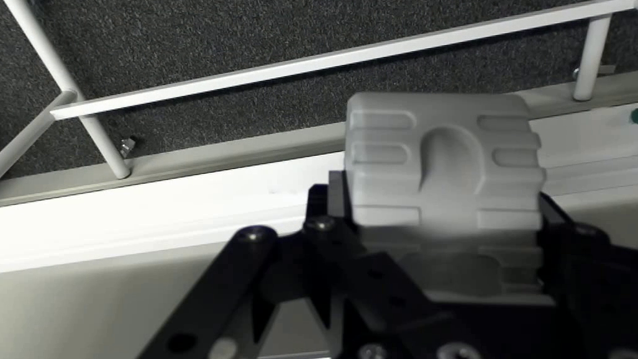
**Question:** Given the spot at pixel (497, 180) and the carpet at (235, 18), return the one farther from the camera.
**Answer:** Comparing the carpet at (235, 18) and the spot at pixel (497, 180), the more distant object is the carpet at (235, 18).

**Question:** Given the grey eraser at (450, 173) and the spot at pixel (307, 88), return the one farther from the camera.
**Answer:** Comparing the spot at pixel (307, 88) and the grey eraser at (450, 173), the more distant object is the spot at pixel (307, 88).

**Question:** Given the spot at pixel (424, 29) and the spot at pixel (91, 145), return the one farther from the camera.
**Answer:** Comparing the spot at pixel (91, 145) and the spot at pixel (424, 29), the more distant object is the spot at pixel (91, 145).

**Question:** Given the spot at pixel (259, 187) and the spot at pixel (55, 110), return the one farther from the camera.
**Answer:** Comparing the spot at pixel (55, 110) and the spot at pixel (259, 187), the more distant object is the spot at pixel (55, 110).

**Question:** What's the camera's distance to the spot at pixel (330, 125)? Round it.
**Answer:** The distance between the lens and the spot at pixel (330, 125) is 122cm.

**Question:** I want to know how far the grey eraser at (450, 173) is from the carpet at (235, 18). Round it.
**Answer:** distance from the grey eraser at (450, 173) to the carpet at (235, 18) is roughly 101cm

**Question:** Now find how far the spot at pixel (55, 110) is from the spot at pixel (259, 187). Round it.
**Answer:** Measured point to point, the spot at pixel (259, 187) and the spot at pixel (55, 110) are 71cm apart.

